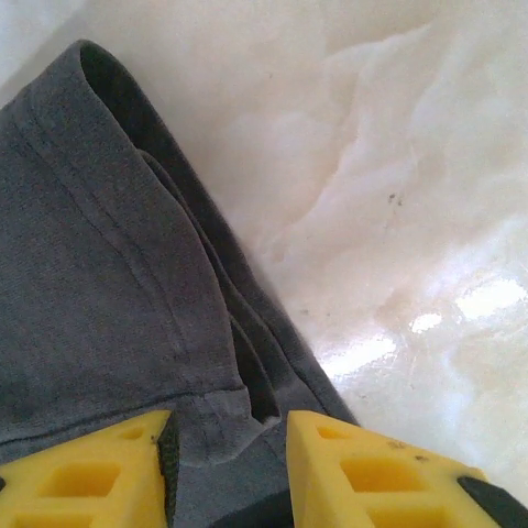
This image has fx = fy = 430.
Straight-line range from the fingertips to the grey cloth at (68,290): 2.4 inches.
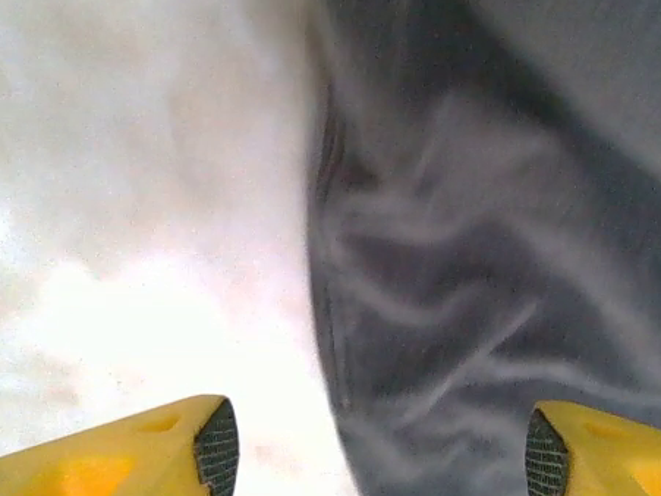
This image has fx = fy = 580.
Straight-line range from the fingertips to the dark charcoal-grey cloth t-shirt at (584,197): 3.7 inches.
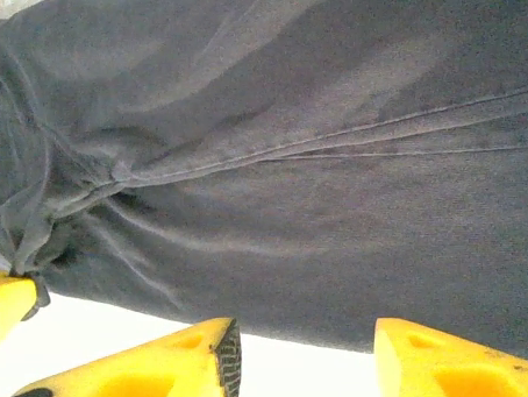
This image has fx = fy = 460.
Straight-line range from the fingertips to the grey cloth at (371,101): 5.4 inches.
